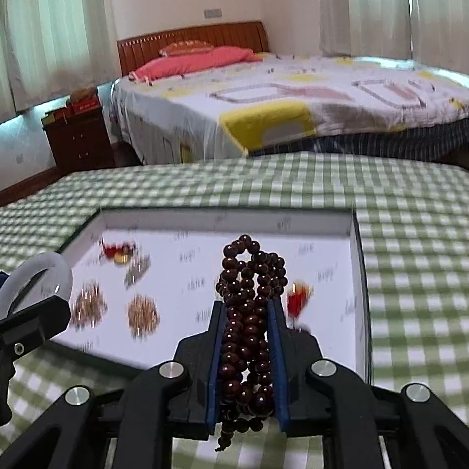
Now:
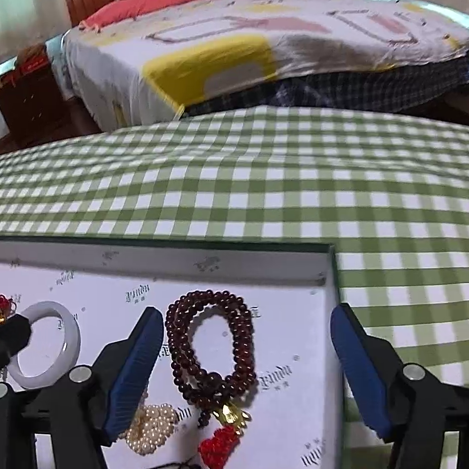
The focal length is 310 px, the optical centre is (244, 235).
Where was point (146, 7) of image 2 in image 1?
[193, 66]
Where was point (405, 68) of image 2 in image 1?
[414, 130]
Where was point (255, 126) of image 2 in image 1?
[301, 165]
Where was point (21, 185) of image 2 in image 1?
[122, 188]
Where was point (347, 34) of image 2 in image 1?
[367, 102]
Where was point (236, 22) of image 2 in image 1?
[281, 89]
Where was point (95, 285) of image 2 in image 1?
[207, 238]
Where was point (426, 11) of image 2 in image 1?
[436, 77]
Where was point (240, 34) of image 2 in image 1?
[287, 100]
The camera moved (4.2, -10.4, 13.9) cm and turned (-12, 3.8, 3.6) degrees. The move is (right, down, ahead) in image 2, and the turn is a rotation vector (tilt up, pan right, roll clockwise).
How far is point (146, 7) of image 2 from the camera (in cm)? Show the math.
Same point in image 1: (193, 66)
Lens distortion: too large to triangulate
Depth ≈ 144.9 cm
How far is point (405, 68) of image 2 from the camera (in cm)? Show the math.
Same point in image 1: (414, 130)
Lens distortion: too large to triangulate
Depth ≈ 63.2 cm
